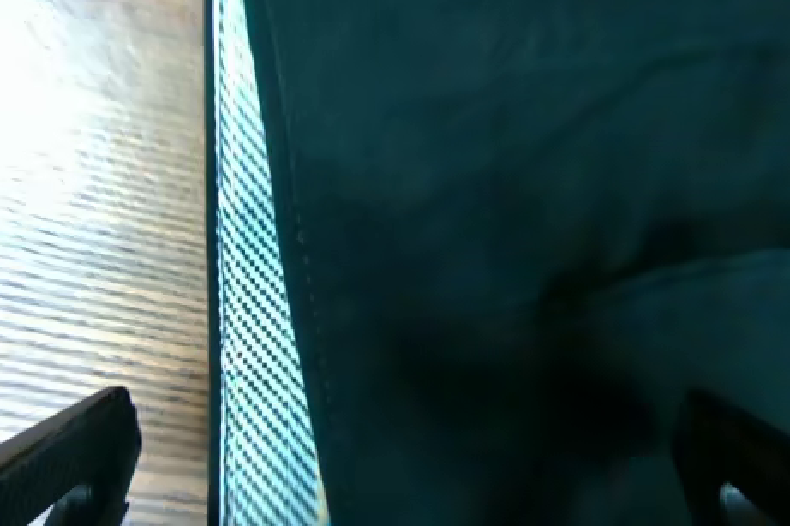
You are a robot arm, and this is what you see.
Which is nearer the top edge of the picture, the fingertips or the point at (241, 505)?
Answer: the fingertips
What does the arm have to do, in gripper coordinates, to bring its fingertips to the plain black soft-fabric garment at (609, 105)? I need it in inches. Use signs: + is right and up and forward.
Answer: [2.0, 1.4, 2.7]
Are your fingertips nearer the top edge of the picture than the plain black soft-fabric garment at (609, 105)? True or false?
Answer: false
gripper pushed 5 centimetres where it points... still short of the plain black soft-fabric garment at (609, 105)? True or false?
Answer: true
